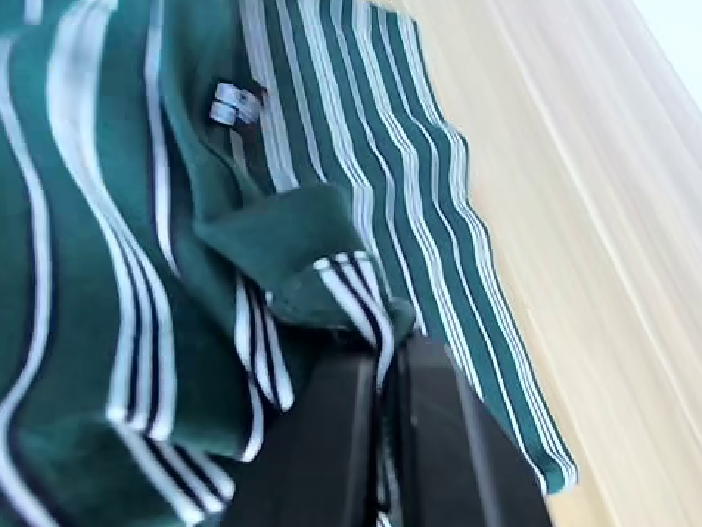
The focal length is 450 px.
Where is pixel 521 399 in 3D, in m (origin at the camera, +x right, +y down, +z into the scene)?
(0.087, 0.070, 0.224)

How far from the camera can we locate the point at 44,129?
13.6 centimetres

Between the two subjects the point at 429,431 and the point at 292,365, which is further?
the point at 292,365

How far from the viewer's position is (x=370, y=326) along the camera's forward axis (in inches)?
3.24

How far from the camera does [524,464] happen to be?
6.0cm

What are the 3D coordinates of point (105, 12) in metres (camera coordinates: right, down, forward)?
(-0.083, -0.084, 0.161)

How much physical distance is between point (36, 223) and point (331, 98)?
6.66 inches

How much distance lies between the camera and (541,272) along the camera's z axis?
292 mm

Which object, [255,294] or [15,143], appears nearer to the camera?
[255,294]

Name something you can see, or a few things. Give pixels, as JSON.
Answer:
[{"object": "small white label", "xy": [226, 111]}]

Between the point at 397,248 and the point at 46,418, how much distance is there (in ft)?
0.55

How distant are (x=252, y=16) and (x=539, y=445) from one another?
0.26m

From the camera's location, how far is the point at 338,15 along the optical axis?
11.08 inches

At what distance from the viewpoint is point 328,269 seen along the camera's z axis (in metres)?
0.09

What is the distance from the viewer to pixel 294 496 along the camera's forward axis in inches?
2.24

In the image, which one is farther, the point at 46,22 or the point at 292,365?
the point at 46,22

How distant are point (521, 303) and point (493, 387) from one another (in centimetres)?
6.4

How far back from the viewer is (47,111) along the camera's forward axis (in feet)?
0.46
